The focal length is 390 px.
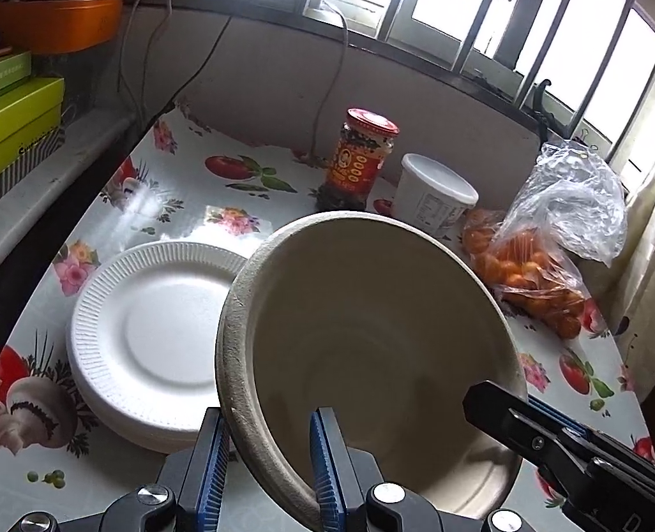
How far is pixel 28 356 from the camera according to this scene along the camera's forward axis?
20.9 centimetres

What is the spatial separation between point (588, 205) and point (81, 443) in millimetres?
581

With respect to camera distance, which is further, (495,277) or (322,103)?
(322,103)

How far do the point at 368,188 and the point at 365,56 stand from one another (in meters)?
0.275

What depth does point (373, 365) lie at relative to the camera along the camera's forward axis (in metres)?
0.180

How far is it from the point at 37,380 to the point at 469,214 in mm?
633

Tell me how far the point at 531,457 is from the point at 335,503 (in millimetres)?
89

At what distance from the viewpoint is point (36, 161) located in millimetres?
392

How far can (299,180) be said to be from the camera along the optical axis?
0.559 meters

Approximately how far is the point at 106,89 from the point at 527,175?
806 mm

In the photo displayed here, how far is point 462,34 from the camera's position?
62.9 cm

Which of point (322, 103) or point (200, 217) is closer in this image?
point (200, 217)

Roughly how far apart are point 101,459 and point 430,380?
19.9 cm

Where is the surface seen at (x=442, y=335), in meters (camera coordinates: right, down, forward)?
(0.056, 0.032, 0.182)

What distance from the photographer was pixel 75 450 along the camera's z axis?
0.185m

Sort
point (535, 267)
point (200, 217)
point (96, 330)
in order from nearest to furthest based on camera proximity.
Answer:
point (96, 330) < point (200, 217) < point (535, 267)

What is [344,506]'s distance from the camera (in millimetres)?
71

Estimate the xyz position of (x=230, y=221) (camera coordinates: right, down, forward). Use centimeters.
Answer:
(-10.5, -5.1, 42.0)

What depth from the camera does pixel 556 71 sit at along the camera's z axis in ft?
2.181

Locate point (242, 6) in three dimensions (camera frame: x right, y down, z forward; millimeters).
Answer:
(-116, -428, 525)

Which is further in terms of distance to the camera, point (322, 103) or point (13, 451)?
point (322, 103)

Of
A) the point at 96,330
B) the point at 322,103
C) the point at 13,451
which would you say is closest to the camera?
the point at 13,451

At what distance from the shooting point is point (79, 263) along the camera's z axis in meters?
0.285
